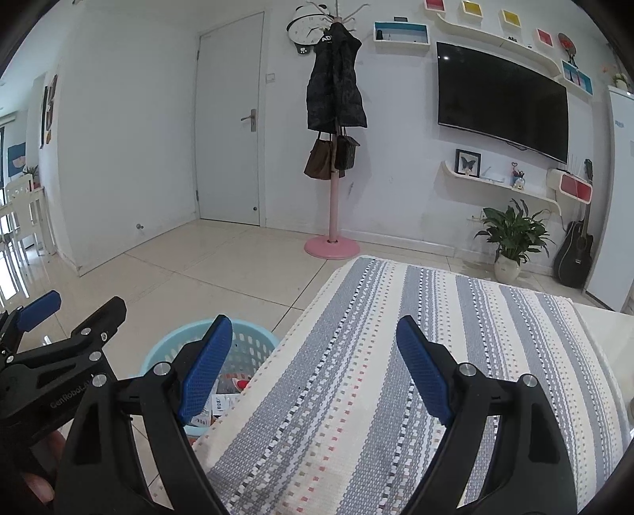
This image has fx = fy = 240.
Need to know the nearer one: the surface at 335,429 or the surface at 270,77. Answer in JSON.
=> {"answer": "surface at 335,429"}
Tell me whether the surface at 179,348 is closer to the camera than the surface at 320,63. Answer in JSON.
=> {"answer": true}
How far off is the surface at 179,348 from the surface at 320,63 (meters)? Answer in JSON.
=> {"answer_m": 1.396}
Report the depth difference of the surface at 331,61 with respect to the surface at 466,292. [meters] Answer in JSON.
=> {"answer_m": 0.546}
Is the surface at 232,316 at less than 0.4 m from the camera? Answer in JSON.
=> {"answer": false}
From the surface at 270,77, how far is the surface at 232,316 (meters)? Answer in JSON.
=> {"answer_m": 1.755}
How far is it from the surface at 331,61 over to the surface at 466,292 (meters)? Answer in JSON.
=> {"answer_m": 1.280}
